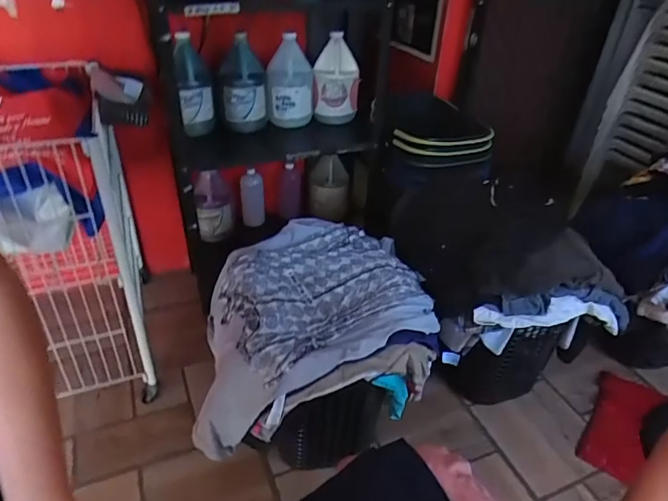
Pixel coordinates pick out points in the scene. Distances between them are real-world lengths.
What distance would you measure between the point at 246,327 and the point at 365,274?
311 mm

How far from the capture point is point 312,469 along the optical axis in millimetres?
1215

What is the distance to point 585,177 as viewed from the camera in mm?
1947

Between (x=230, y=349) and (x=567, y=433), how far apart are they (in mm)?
1003

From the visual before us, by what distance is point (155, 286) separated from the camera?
71.10 inches

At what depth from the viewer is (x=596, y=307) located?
1148 millimetres

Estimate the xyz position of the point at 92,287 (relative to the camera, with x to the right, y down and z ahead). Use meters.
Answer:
(-0.573, 0.087, 1.137)

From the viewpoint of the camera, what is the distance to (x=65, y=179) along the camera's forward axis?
1.015m

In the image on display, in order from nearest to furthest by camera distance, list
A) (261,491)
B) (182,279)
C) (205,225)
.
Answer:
1. (261,491)
2. (205,225)
3. (182,279)

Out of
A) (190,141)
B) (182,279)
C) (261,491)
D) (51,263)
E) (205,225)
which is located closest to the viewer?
(51,263)

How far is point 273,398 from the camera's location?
2.964ft

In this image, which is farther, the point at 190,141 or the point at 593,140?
the point at 593,140

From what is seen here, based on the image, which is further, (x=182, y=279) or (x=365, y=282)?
(x=182, y=279)

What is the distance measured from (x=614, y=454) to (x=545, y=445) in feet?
0.556

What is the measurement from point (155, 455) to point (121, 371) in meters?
0.239

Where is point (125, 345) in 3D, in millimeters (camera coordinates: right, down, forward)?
(-550, 252, 1263)

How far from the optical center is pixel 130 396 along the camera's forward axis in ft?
4.444

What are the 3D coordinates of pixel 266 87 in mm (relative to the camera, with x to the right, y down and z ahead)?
(-204, -494, 1448)

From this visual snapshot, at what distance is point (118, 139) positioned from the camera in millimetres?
1429

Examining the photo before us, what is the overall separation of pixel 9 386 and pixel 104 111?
94.1cm

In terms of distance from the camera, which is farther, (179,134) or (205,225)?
(205,225)

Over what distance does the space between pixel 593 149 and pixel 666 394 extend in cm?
98.5

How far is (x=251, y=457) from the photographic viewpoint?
1.230 m
